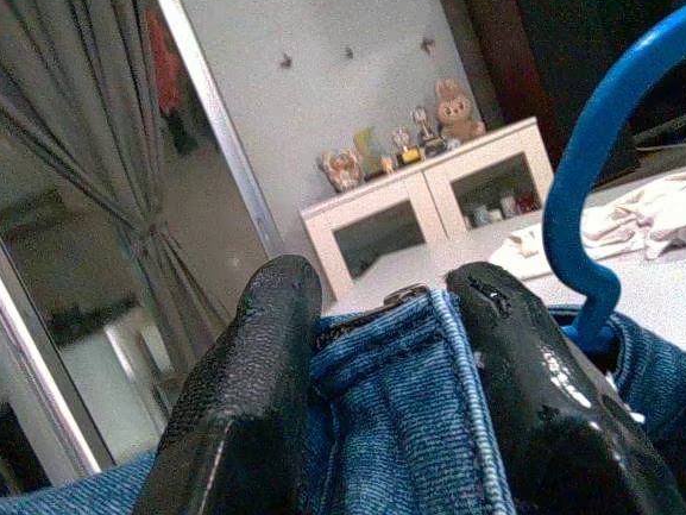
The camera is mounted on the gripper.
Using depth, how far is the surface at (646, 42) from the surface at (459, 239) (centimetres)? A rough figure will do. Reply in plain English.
The distance of the surface at (646, 42) from the surface at (459, 239) is about 96 centimeters.
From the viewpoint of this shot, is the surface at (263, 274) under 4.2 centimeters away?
nope
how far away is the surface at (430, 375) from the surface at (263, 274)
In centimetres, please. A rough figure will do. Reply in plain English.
Measured in 3D, the distance from the surface at (263, 274) to the surface at (430, 375) is 4 centimeters.
